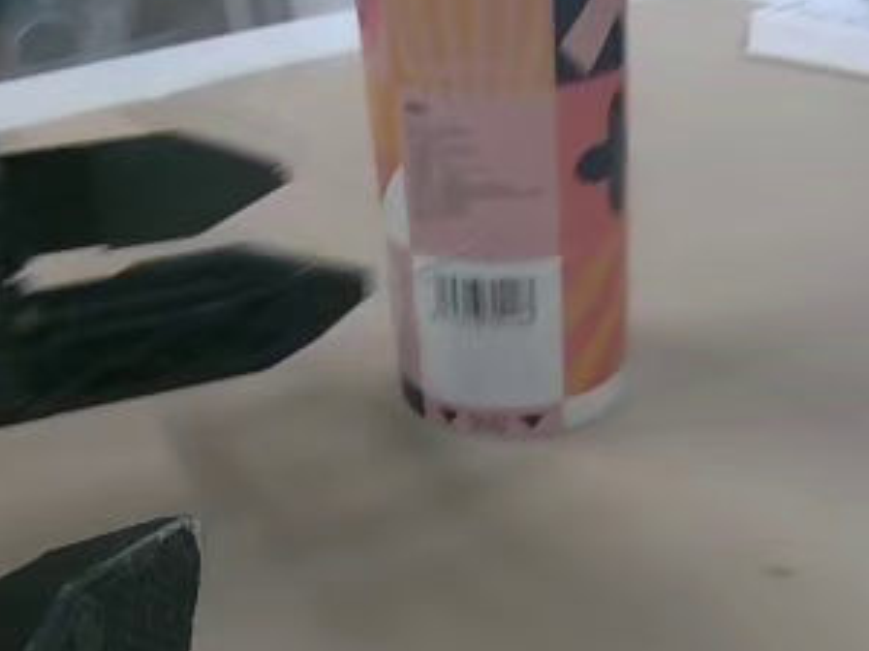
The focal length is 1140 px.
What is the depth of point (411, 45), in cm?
26.1
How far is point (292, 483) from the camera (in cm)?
28.2
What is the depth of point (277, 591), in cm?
24.7
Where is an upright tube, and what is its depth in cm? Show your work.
Position in the image: (489, 106)
Edge pixels: (373, 122), (626, 122)
Size in pixels = 626 - 373 = 253 px
Physical size ~ 6.2 cm
Distance = focal length * physical size / size in pixels = 1140 * 6.2 / 253 = 27.9 cm
